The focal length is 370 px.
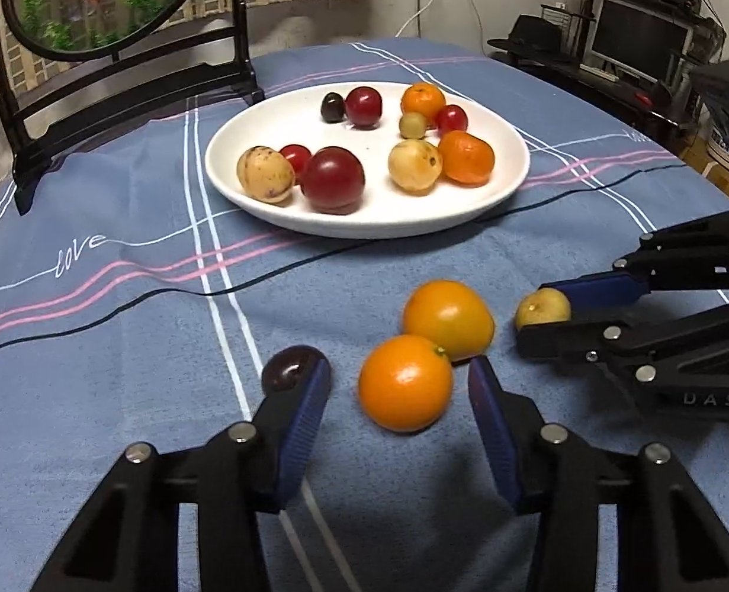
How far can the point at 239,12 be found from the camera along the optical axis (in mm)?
332

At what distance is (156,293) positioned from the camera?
7.40 inches

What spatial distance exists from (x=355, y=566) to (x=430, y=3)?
1399 mm

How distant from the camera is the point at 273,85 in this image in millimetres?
430

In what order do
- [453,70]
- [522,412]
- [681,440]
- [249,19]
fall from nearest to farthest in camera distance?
[522,412], [681,440], [453,70], [249,19]

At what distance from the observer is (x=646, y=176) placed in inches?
10.66

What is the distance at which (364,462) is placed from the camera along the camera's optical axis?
0.139 m

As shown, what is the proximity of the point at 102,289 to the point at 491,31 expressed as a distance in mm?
1504

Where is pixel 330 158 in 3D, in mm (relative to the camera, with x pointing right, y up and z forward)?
(-22, 83, 209)

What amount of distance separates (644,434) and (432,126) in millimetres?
306

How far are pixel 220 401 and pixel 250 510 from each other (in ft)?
0.351

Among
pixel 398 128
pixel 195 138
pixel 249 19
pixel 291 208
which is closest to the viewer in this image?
pixel 291 208

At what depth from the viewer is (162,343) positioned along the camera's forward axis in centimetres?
17.4

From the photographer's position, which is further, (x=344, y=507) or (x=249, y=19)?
(x=249, y=19)

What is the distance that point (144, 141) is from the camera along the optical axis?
0.346 meters

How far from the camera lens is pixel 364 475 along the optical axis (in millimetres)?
134

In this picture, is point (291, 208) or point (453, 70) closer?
point (291, 208)

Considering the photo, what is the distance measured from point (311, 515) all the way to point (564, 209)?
255mm

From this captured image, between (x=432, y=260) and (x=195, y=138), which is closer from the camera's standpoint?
(x=432, y=260)

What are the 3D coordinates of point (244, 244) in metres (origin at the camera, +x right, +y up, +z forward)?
(-0.076, 0.032, 0.221)

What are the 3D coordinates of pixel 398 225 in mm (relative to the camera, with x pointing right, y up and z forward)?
(17, 36, 184)

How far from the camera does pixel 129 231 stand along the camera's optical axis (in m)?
0.240

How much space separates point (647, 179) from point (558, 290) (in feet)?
0.789
